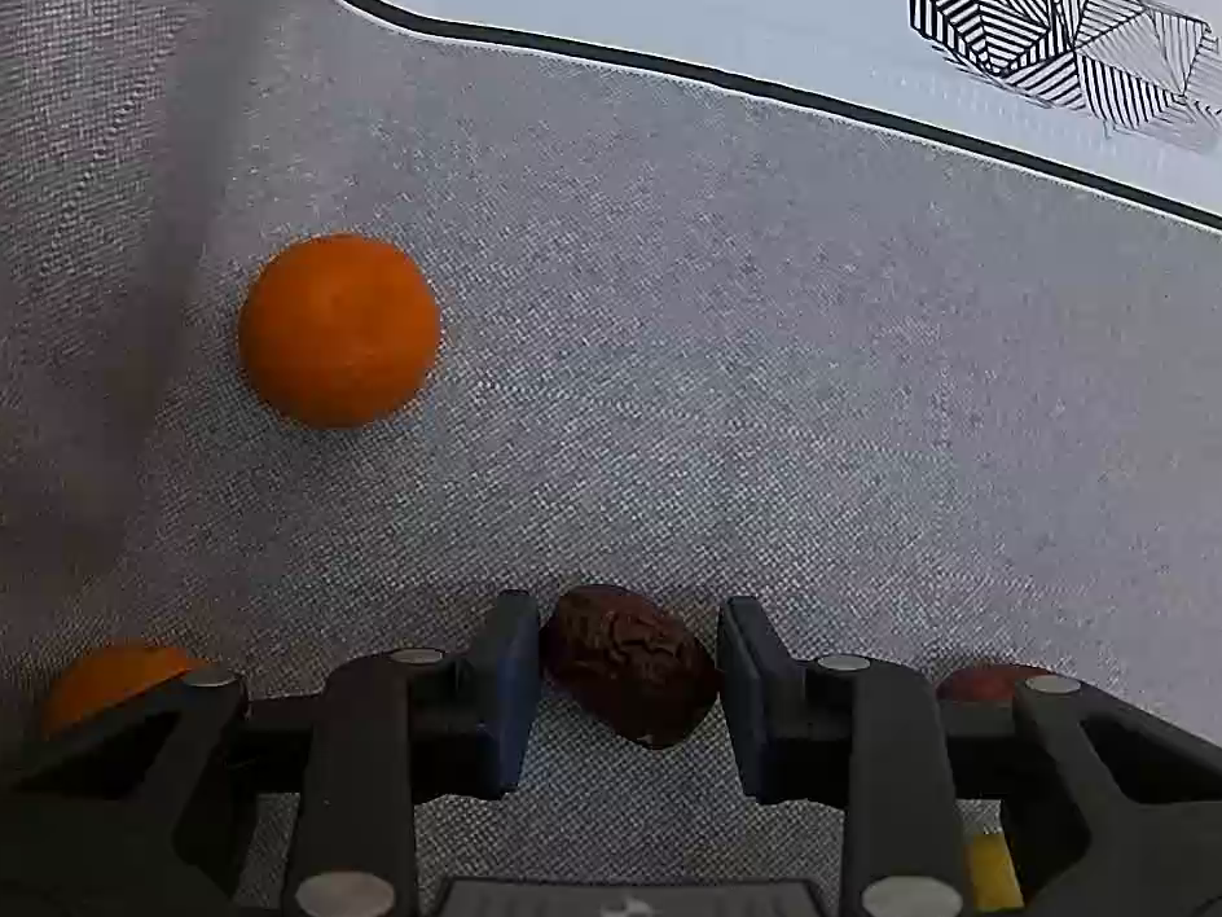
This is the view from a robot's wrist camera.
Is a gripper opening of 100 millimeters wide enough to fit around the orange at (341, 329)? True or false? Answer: true
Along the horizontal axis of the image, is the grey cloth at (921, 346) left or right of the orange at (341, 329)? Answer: right
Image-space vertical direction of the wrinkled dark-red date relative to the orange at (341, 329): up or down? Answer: down
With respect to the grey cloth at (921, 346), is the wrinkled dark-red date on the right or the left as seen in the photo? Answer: left
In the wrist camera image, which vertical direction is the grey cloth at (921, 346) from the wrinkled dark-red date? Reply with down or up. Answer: up
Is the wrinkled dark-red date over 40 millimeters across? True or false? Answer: false
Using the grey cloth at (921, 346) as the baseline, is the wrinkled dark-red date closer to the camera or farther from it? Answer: closer
